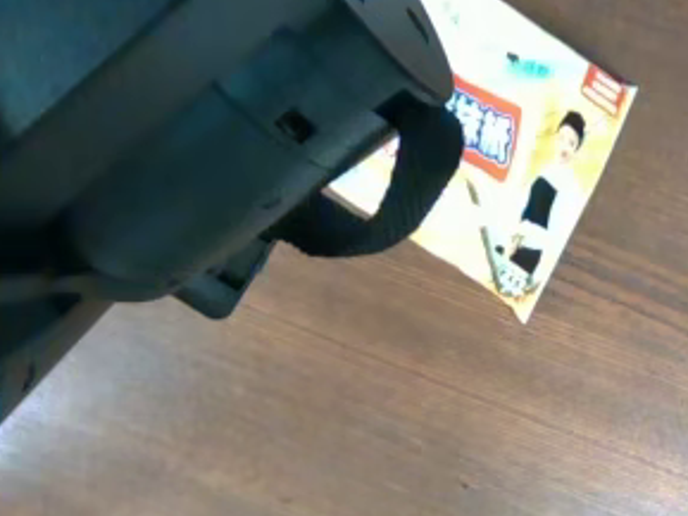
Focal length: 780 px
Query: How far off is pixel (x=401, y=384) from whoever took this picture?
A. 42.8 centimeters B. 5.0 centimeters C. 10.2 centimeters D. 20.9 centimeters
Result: A. 42.8 centimeters
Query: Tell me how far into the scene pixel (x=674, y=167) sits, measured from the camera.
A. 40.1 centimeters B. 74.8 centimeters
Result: A. 40.1 centimeters
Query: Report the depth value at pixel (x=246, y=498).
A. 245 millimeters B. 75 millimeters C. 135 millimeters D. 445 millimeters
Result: D. 445 millimeters
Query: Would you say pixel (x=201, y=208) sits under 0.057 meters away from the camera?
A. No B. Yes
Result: A. No
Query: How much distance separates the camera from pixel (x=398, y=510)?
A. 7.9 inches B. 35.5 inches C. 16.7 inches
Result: C. 16.7 inches
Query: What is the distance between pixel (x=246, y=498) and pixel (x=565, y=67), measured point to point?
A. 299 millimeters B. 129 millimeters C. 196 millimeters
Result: A. 299 millimeters
